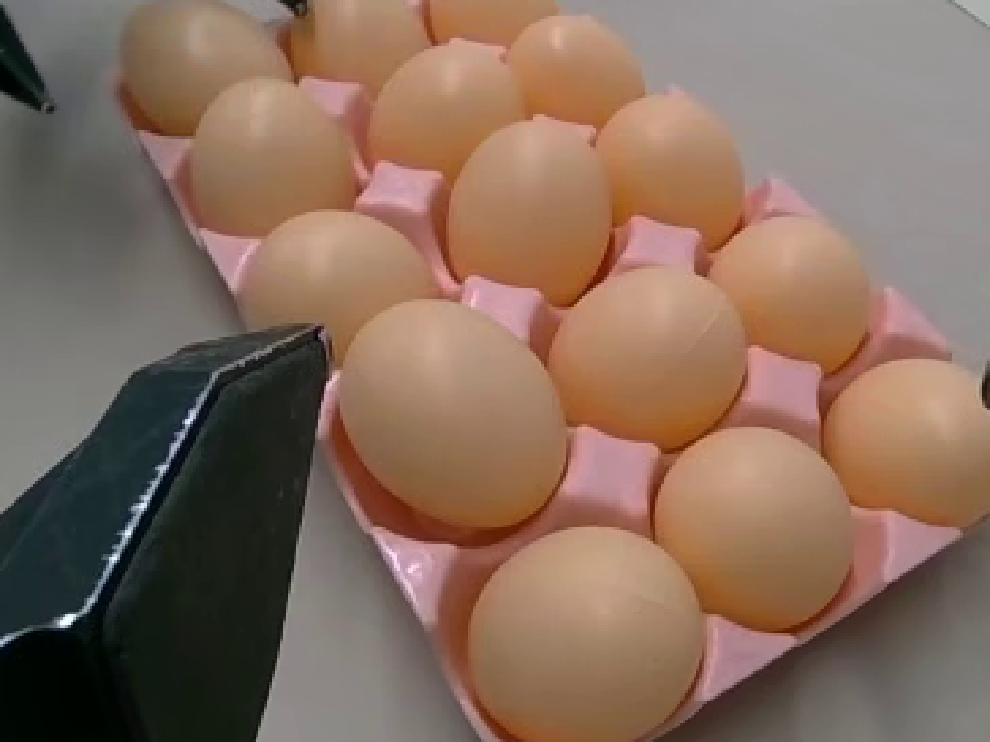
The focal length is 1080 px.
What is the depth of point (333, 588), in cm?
23.0
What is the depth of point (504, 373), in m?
0.209
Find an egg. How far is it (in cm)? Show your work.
Position in the image: (583, 634)
Opposite edges: (466, 641), (703, 641)
Span in pixels = 703 - 466 = 237 px
Physical span ≈ 4.2 cm
Distance from the camera = focal length * physical span / span in pixels = 1080 * 4.2 / 237 = 19.1 cm
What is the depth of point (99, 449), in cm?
6.8
